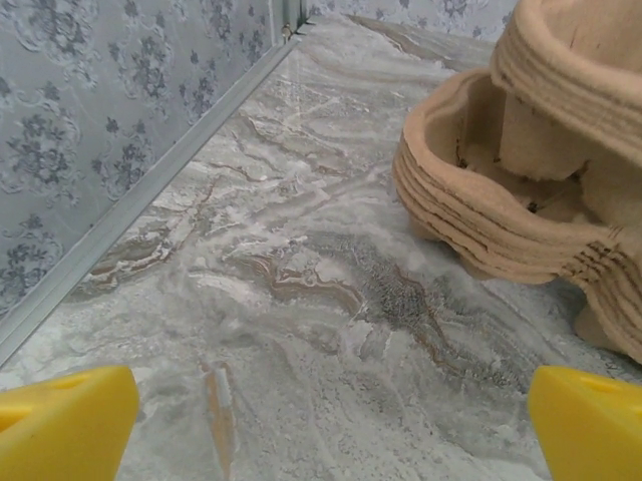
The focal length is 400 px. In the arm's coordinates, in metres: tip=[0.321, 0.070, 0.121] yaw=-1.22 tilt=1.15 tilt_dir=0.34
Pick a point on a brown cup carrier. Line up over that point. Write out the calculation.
Brown cup carrier: pixel (516, 227)
Spot straight below the gripper: (324, 472)
Gap right in the image: about 0.078 m
Gap up in the image: about 0.076 m
Image right, in the arm's axes = (cos(yaw), sin(yaw)) = (cos(-1.22), sin(-1.22)) = (0.344, -0.939)
Image up, in the arm's axes = (-sin(yaw), cos(yaw)) = (0.939, 0.344)
Move = gap right * image right + gap up * image up = 0.078 * (0.344, -0.939) + 0.076 * (0.939, 0.344) = (0.098, -0.047) m
New position = tip + move = (0.321, 0.070) + (0.098, -0.047) = (0.419, 0.023) m
Distance to move = sqrt(0.098^2 + (-0.047)^2) = 0.109 m
Already lined up (within 0.02 m)? 0.109 >= 0.02, so no
